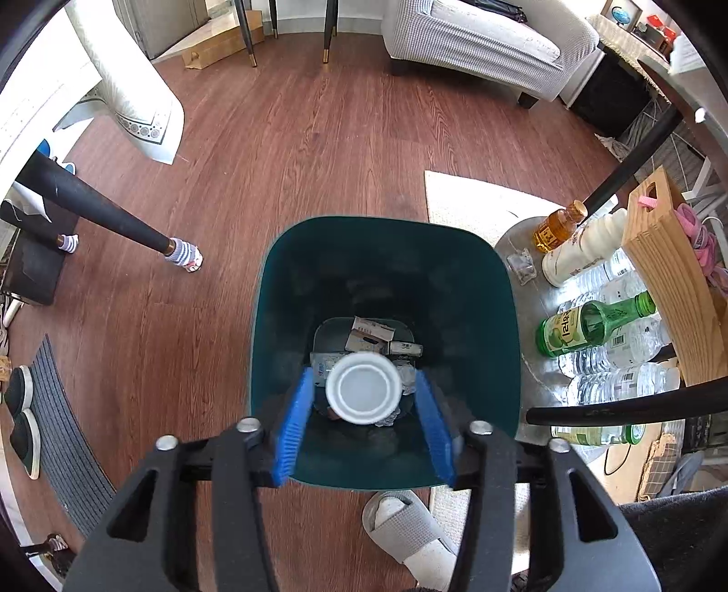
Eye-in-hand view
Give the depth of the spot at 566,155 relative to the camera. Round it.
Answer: Approximately 0.75 meters.
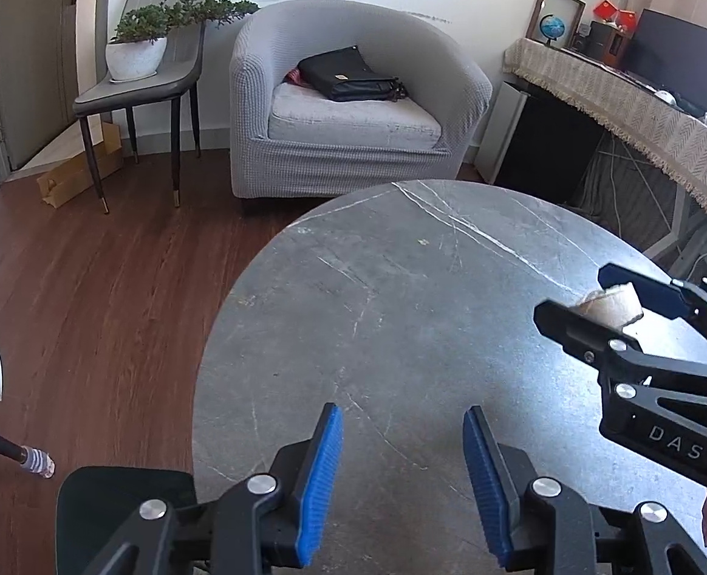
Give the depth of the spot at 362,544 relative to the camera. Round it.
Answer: Approximately 0.13 meters.
